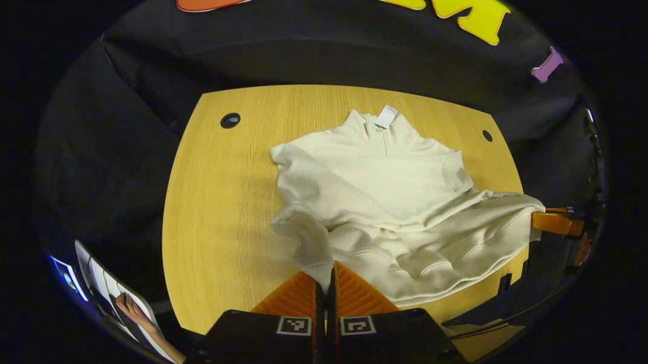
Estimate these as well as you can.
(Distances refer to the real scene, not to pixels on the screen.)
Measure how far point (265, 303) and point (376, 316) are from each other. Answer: ~5.8 cm
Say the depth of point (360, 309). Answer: ~7.7 cm
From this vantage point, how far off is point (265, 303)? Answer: ~8.0 cm
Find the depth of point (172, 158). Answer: ~61.6 cm
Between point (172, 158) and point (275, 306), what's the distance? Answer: ~82.8 cm
